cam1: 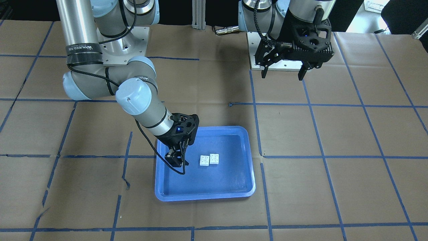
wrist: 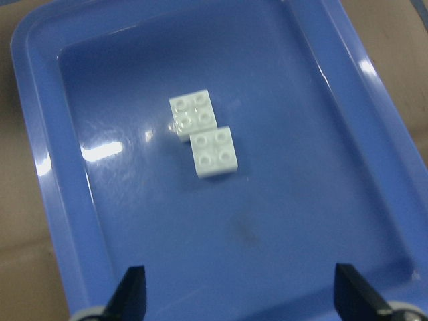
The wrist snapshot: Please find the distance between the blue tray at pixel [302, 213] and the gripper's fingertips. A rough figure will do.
Close to 10 cm.

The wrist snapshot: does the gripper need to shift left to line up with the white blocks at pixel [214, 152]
yes

